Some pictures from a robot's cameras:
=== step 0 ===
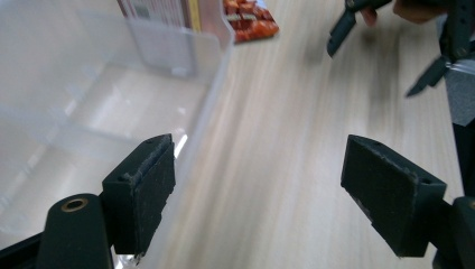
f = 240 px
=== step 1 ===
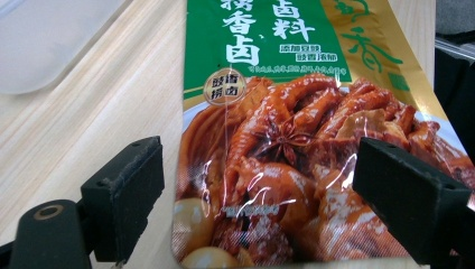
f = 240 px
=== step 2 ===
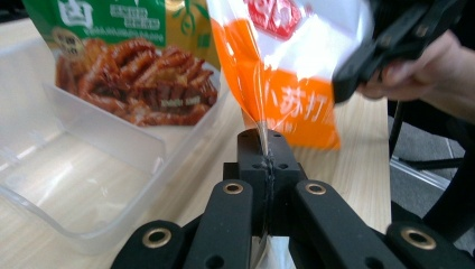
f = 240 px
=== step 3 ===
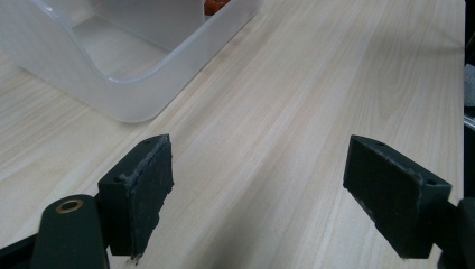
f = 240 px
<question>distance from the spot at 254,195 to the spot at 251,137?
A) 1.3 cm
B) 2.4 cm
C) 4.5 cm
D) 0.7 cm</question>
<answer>C</answer>
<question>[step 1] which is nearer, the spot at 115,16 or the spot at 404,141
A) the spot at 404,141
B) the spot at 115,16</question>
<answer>A</answer>
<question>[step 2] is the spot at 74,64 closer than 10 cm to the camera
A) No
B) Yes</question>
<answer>A</answer>
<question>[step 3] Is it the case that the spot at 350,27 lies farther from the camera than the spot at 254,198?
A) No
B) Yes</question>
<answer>B</answer>
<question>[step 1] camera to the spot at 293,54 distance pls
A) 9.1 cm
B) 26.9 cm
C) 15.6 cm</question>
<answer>C</answer>
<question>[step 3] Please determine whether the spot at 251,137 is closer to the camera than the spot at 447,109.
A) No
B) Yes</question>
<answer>B</answer>
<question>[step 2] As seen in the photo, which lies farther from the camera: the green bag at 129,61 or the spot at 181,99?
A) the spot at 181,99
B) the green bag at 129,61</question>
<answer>A</answer>
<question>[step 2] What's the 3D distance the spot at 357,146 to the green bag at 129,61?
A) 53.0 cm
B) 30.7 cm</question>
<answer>B</answer>
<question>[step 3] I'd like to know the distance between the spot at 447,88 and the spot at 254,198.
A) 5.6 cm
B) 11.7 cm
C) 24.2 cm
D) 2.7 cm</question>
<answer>C</answer>
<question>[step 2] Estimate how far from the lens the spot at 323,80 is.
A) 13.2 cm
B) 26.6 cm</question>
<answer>A</answer>
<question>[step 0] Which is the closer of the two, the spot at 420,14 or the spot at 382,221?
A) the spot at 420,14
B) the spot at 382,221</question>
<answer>B</answer>
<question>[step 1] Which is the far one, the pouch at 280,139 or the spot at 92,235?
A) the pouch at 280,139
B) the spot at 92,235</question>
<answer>A</answer>
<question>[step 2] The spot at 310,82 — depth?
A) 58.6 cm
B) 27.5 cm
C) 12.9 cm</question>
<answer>C</answer>
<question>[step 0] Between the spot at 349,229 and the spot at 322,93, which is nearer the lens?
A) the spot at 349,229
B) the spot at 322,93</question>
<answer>A</answer>
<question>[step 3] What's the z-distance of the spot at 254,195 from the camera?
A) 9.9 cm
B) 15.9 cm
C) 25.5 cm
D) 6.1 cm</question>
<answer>B</answer>
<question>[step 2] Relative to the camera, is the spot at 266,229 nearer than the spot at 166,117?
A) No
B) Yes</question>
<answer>B</answer>
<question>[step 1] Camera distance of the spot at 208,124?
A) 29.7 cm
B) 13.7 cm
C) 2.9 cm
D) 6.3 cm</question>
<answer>B</answer>
